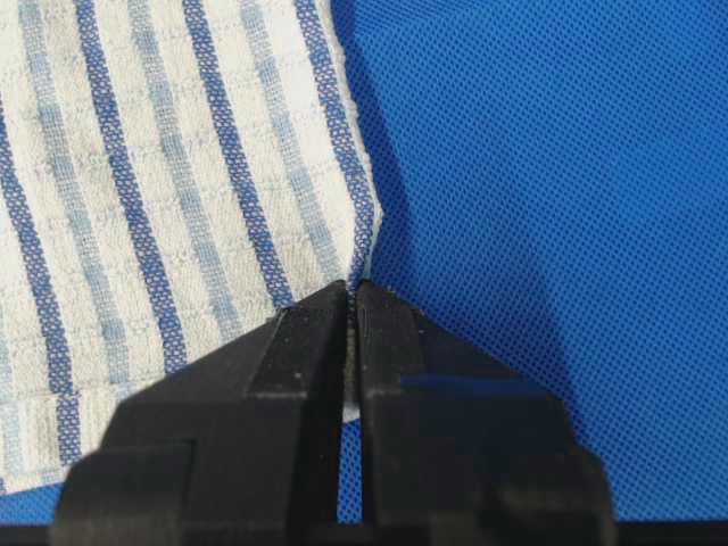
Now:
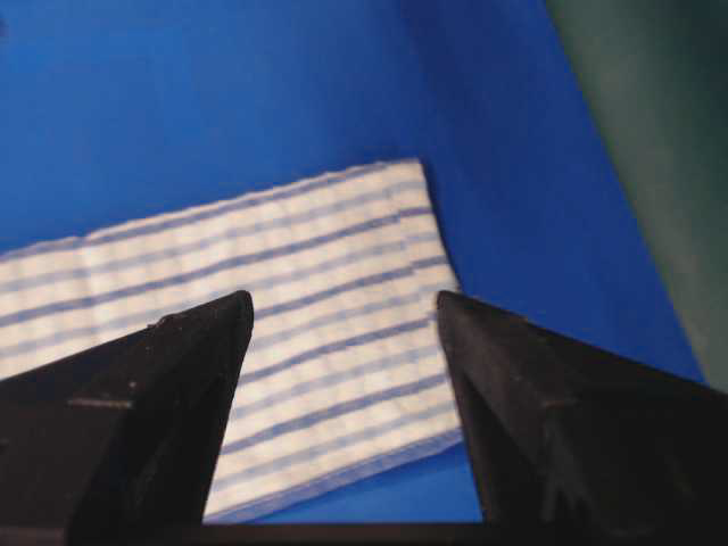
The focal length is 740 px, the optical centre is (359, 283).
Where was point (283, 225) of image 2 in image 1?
out of view
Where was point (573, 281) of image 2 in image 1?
out of view
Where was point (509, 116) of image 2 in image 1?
out of view
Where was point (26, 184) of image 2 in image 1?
out of view
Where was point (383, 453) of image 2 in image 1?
out of view
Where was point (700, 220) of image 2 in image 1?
out of view
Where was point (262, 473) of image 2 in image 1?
out of view
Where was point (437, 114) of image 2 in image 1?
out of view
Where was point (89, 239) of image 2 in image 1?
out of view
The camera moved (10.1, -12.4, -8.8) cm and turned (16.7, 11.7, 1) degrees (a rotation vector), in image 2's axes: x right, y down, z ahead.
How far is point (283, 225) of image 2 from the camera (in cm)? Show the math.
Match in image 1: out of view, so can't triangulate
Depth ~ 35.2 cm
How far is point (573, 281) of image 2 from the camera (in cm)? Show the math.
Match in image 1: out of view, so can't triangulate
Depth ~ 36.0 cm
